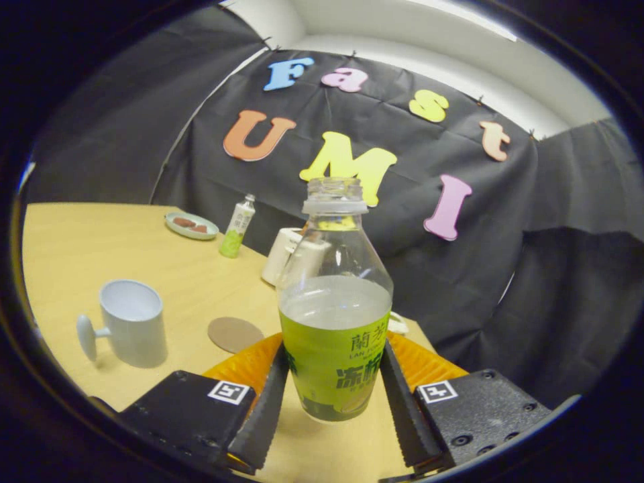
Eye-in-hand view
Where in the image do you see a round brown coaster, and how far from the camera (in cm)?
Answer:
(234,333), 30.7 cm
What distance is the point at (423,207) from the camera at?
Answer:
76.4 cm
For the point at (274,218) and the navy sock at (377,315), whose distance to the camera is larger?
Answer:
The camera can't see the navy sock from here.
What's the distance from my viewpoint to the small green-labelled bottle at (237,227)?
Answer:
62.3 cm
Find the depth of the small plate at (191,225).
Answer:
71.9 cm
